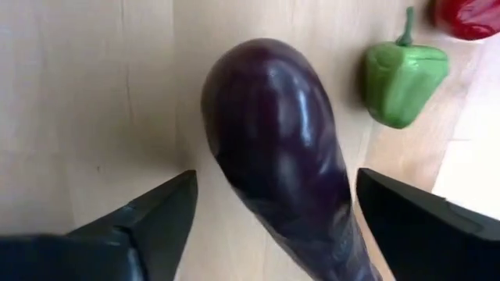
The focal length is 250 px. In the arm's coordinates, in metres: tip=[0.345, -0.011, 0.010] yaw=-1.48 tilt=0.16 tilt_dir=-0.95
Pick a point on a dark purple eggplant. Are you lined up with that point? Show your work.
Dark purple eggplant: pixel (278, 148)
Where the gripper would land: (272, 184)
Offset right in the picture: about -0.007 m, ignoring height (the point only appears right of the landing spot because of the viewpoint)
Offset up in the picture: about 0.027 m
Picture right, in the arm's axes = (cos(yaw), sin(yaw)) = (cos(-1.48), sin(-1.48)) = (0.091, -0.996)
Picture up, in the arm's axes = (-sin(yaw), cos(yaw)) = (0.996, 0.091)
Move = offset right * picture right + offset up * picture up = -0.007 * (0.091, -0.996) + 0.027 * (0.996, 0.091) = (0.026, 0.009) m
Goal = tip + move = (0.345, -0.011) + (0.026, 0.009) = (0.371, -0.002) m
Length of the move = sqrt(0.026^2 + 0.009^2) = 0.028 m
Lined up (within 0.02 m)? 0.028 >= 0.02, so no
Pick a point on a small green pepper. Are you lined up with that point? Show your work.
Small green pepper: pixel (402, 74)
Where the gripper would land: (272, 184)
Offset right in the picture: about 0.047 m
Offset up in the picture: about 0.046 m
Picture right, in the arm's axes = (cos(yaw), sin(yaw)) = (cos(-1.48), sin(-1.48)) = (0.091, -0.996)
Picture up, in the arm's axes = (-sin(yaw), cos(yaw)) = (0.996, 0.091)
Move = offset right * picture right + offset up * picture up = 0.047 * (0.091, -0.996) + 0.046 * (0.996, 0.091) = (0.050, -0.043) m
Goal = tip + move = (0.345, -0.011) + (0.050, -0.043) = (0.395, -0.054) m
Length of the move = sqrt(0.050^2 + (-0.043)^2) = 0.066 m
Lined up (within 0.02 m)? 0.066 >= 0.02, so no
